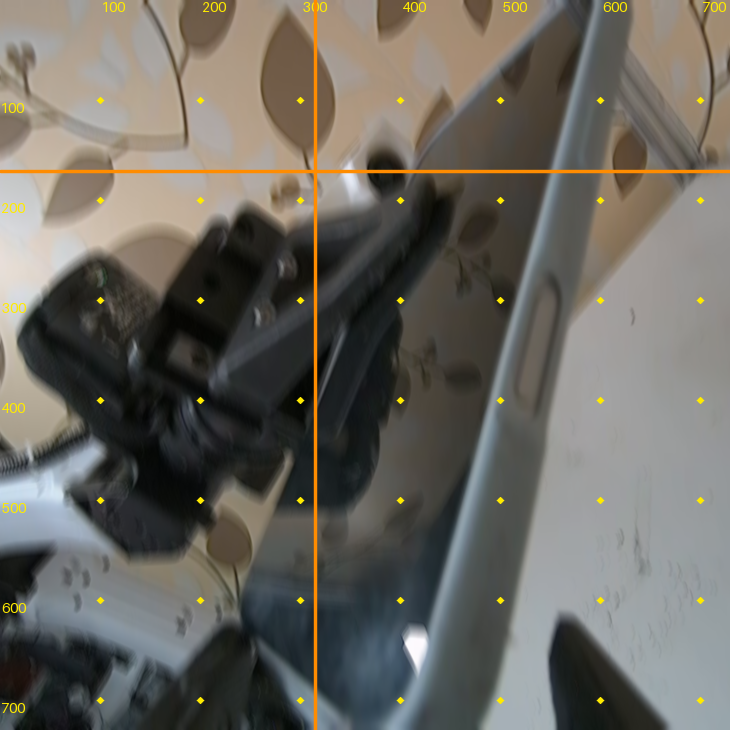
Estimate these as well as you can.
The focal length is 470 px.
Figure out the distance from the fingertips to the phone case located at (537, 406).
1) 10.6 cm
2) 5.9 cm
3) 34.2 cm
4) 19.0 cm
2
